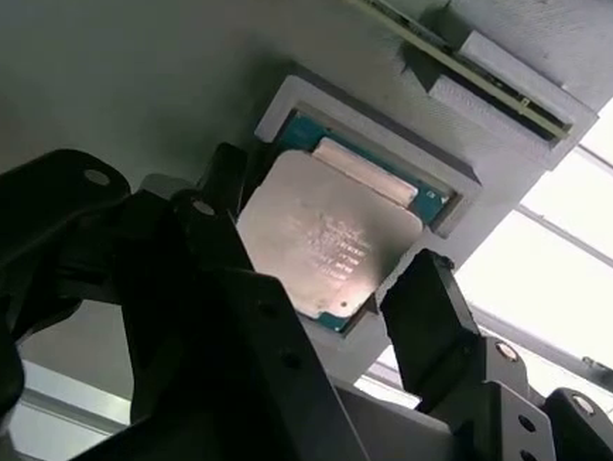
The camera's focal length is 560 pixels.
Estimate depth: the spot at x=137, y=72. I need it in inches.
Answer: About 5.5 in.
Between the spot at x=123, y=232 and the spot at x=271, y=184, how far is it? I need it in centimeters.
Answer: They're about 4.7 cm apart.
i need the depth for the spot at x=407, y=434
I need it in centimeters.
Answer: That's 8.4 cm.
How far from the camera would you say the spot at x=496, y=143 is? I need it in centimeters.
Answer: Roughly 14.8 cm from the viewpoint.
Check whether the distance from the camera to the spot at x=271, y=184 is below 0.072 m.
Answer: Nope.
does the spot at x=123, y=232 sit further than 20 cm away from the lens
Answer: Nope.
